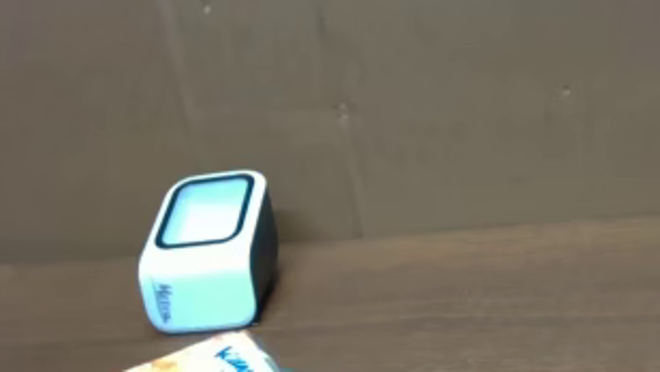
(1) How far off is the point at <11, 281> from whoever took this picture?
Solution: The range from the camera to the point at <11, 281> is 28.5 inches.
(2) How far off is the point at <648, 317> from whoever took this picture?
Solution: The range from the camera to the point at <648, 317> is 16.8 inches.
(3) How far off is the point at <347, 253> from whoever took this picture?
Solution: The range from the camera to the point at <347, 253> is 24.3 inches.
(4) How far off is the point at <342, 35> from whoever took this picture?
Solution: The range from the camera to the point at <342, 35> is 23.1 inches.
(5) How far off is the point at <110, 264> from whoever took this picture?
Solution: The range from the camera to the point at <110, 264> is 28.0 inches.
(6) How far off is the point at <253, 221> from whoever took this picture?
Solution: The range from the camera to the point at <253, 221> is 21.2 inches.
